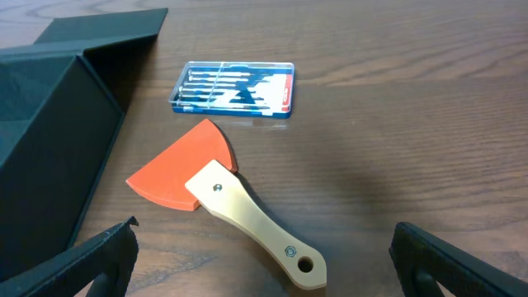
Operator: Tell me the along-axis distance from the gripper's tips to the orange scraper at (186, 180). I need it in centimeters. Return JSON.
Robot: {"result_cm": 12.7}
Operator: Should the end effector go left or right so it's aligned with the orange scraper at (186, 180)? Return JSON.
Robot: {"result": "left"}
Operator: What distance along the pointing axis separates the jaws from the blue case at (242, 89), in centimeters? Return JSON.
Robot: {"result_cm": 22.1}
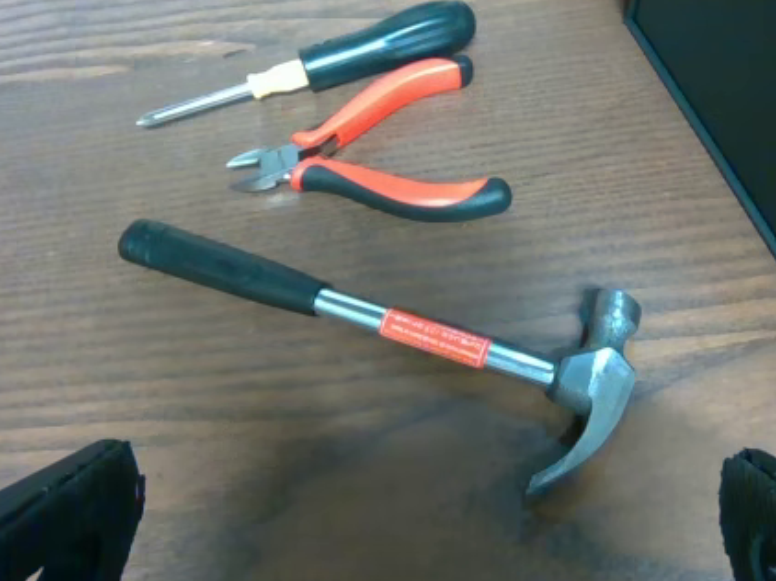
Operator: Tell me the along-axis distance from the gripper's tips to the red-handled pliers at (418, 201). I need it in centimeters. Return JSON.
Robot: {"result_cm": 13.0}
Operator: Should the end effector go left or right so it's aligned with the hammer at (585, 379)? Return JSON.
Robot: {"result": "right"}
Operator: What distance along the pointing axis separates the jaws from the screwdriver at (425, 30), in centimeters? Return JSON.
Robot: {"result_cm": 19.8}
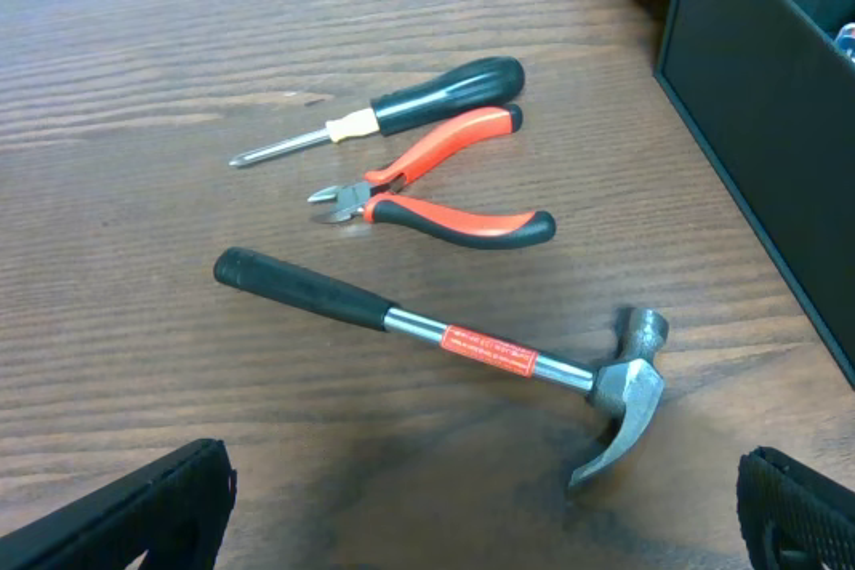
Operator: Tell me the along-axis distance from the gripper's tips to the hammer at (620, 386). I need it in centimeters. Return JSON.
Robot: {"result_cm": 7.0}
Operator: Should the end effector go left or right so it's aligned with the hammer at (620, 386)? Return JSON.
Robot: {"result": "right"}
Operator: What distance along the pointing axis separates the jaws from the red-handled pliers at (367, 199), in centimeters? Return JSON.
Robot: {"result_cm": 15.2}
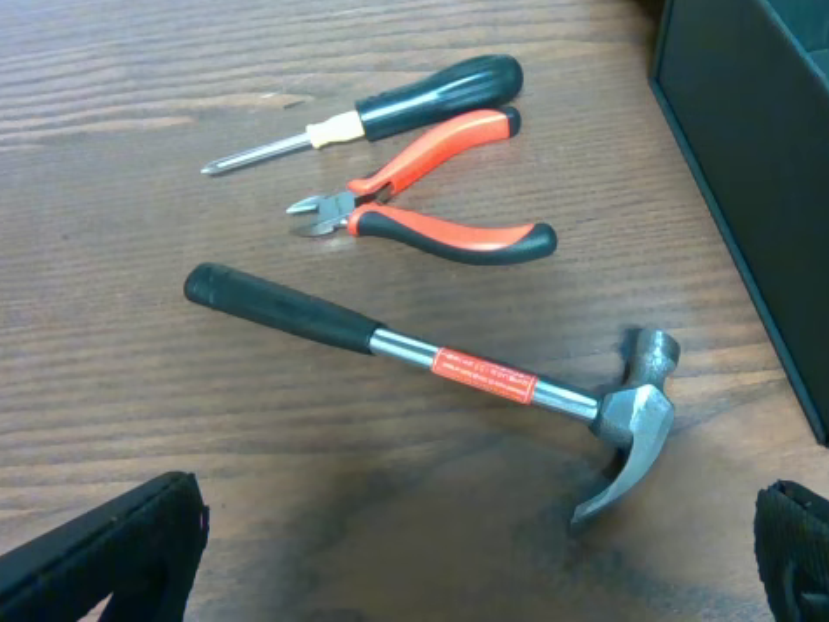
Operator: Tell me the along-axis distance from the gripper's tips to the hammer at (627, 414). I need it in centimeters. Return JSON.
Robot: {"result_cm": 7.0}
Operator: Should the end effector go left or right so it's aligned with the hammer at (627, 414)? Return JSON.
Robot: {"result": "right"}
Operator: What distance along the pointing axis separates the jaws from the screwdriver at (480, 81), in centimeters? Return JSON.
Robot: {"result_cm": 19.9}
